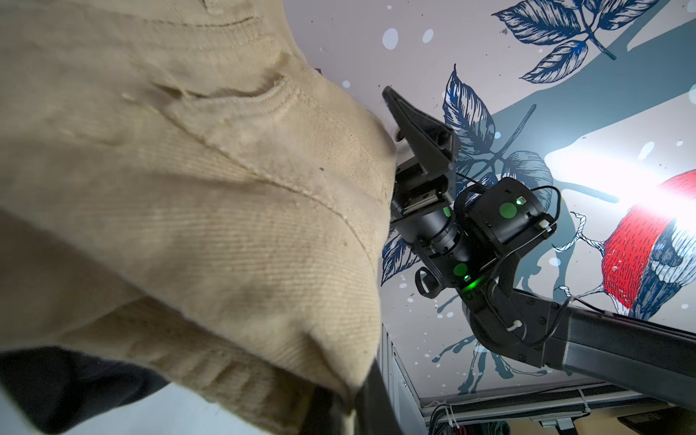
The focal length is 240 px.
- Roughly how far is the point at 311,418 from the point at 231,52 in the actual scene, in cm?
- Straight line: 15.1 cm.
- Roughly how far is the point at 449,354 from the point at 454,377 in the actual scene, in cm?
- Straight line: 7.1 cm.
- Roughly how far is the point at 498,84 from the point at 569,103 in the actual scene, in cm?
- Straight line: 10.4 cm.
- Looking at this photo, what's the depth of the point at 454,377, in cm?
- I'd estimate 58.0 cm.
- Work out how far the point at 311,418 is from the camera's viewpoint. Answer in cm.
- 6.1 cm or so.
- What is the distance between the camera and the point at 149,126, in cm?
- Depth: 6.5 cm.
